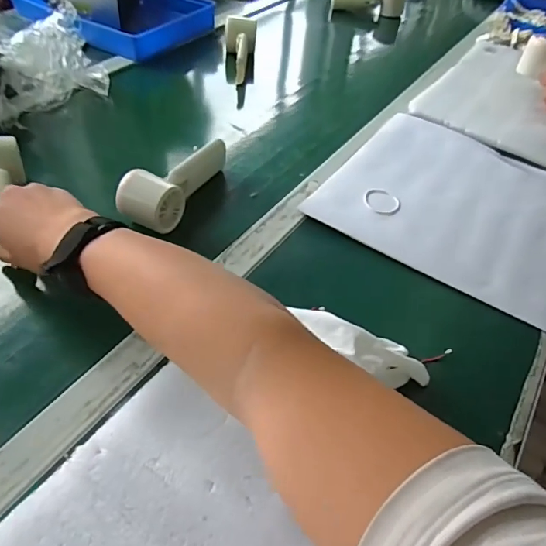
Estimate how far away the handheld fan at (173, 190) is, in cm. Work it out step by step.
Endpoints: (218, 139), (146, 228)
True size ≈ 13.7 cm
Size in the image = sqrt((218 - 146)^2 + (228 - 139)^2) = 114 px
Focal length ≈ 440 px
Depth = focal length * true size / size in the image = 440 * 13.7 / 114 = 52.9 cm
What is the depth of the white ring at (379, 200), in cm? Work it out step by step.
Endpoints: (364, 192), (397, 212)
True size ≈ 4.8 cm
Size in the image = sqrt((397 - 364)^2 + (212 - 192)^2) = 39 px
Depth = focal length * true size / size in the image = 440 * 4.8 / 39 = 54.2 cm
